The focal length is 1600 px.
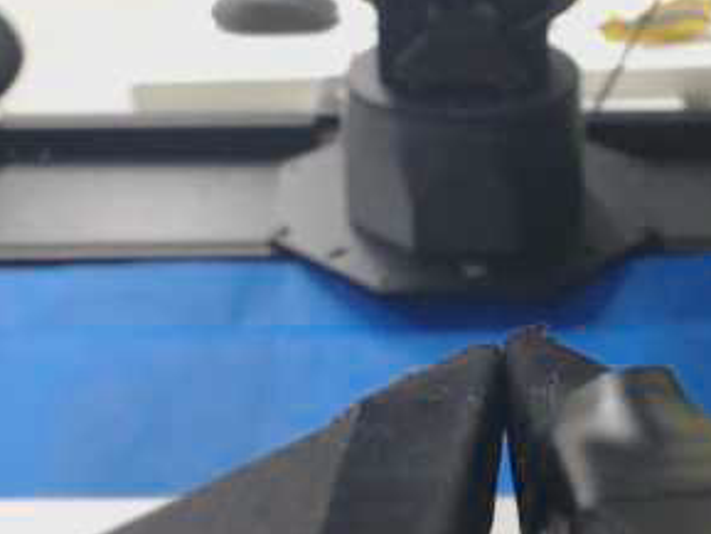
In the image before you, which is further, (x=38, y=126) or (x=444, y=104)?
(x=38, y=126)

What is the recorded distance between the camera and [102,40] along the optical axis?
9.299 feet

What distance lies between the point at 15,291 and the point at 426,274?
0.175m

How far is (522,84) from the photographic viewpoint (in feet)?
2.054

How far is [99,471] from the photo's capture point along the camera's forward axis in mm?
568

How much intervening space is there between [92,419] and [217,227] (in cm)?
16.2

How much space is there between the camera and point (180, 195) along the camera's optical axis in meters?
0.768

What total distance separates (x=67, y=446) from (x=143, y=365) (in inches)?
2.27

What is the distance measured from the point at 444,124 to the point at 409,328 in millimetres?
83

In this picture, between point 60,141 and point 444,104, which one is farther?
point 60,141

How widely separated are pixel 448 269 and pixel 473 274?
0.011m

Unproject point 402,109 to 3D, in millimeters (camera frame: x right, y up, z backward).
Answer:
(18, 62, -630)

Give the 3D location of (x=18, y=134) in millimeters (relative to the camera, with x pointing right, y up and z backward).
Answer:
(-170, 67, -826)

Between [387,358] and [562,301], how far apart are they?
0.080 m

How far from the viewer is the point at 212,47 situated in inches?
50.65

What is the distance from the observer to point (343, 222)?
2.301 ft

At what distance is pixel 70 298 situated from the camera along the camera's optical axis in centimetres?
68.0

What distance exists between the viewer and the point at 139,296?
0.680 meters

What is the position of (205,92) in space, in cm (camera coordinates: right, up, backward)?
(-11.3, 13.2, -122.9)

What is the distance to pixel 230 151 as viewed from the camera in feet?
2.673
